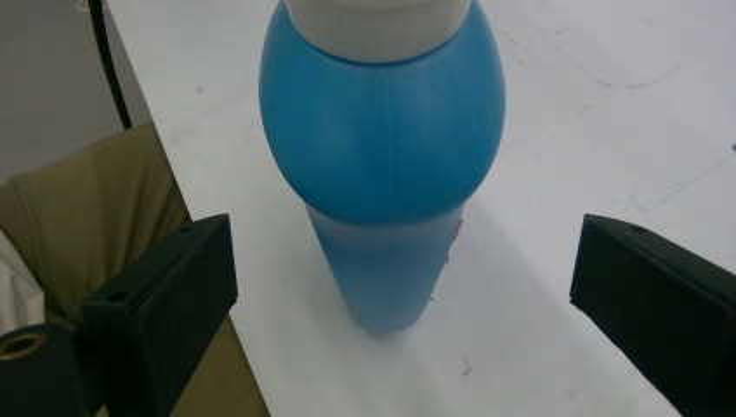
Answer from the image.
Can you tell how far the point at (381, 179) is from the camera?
About 2.7 inches.

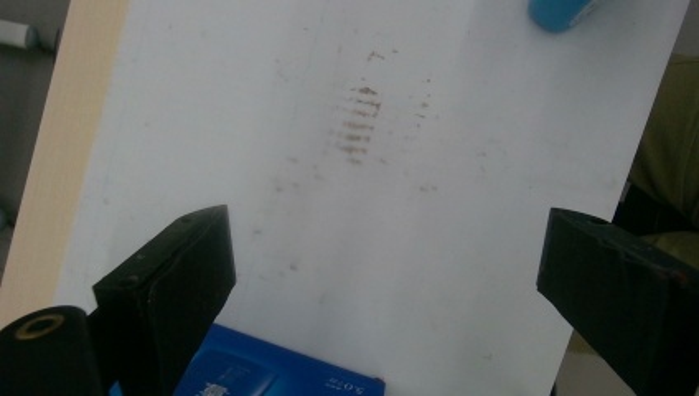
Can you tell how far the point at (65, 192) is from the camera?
About 15.2 inches.

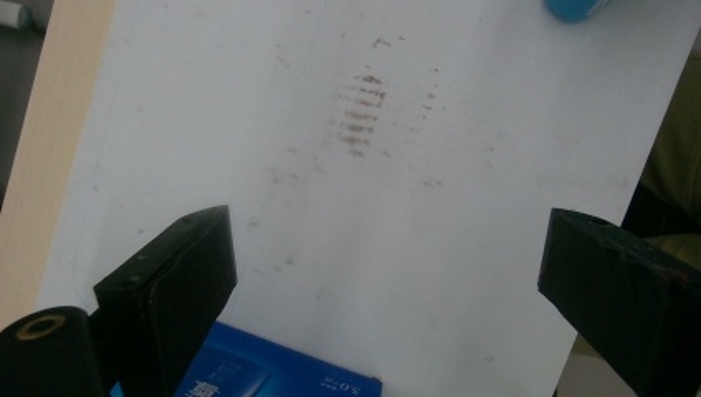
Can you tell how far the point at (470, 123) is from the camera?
About 12.2 inches.

